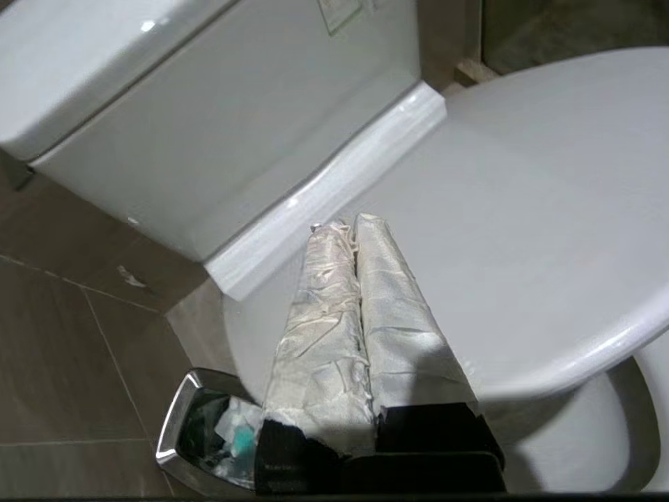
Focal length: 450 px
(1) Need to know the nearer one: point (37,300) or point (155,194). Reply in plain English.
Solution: The nearer to the camera, of point (37,300) and point (155,194), is point (155,194).
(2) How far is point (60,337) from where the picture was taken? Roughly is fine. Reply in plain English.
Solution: The estimated depth of point (60,337) from the camera is 70 cm.
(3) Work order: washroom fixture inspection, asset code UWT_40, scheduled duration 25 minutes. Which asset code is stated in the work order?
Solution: The asset code stated in the work order is UWT_40.
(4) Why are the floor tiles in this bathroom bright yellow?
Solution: The floor tiles are not bright yellow; they are a dark greyish brown.
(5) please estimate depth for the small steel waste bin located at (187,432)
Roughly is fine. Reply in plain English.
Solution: Along the camera's viewing axis, the small steel waste bin located at (187,432) is 71 cm out.
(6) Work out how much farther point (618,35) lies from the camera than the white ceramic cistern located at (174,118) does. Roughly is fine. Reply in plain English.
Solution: The distance from the camera to point (618,35) exceeds that to the white ceramic cistern located at (174,118) by 54 cm.
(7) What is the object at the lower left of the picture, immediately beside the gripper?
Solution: It is a small waste bin with a shiny metallic rim and some rubbish inside.
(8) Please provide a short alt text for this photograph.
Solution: A gripper with two tape-wrapped fingers is held above a closed toilet in a tiled bathroom.
